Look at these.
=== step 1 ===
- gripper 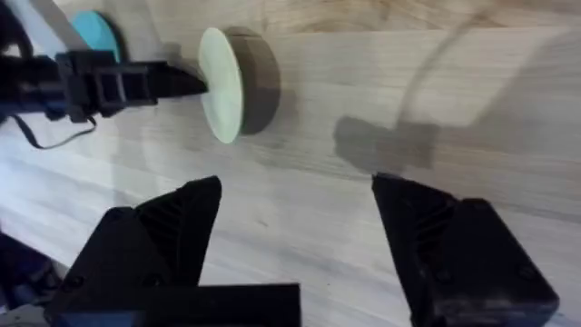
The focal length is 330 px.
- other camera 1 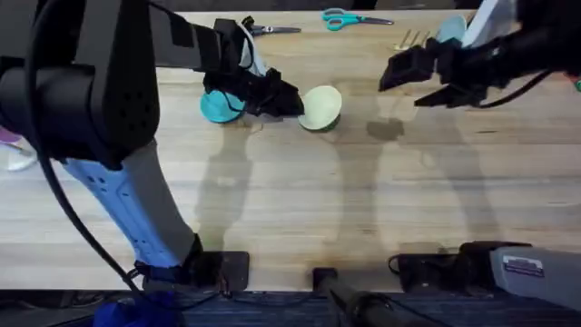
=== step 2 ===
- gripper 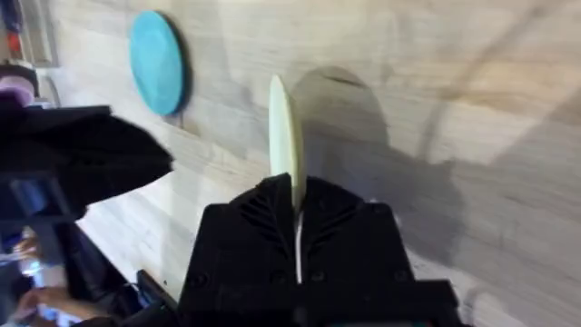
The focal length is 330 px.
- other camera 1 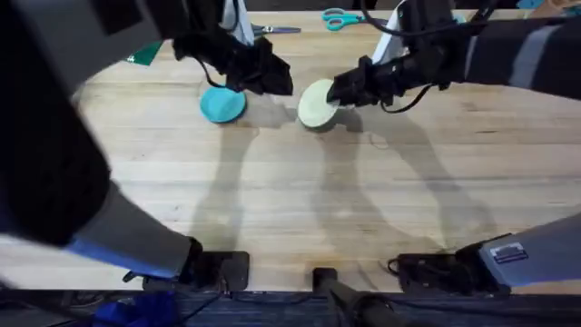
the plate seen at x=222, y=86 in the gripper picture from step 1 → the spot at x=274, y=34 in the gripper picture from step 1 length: 74 mm.
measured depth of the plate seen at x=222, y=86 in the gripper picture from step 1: 338 mm.
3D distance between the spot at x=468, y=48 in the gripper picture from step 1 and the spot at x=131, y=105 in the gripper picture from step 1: 306 mm.
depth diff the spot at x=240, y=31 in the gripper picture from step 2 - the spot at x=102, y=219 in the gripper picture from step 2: -377 mm.
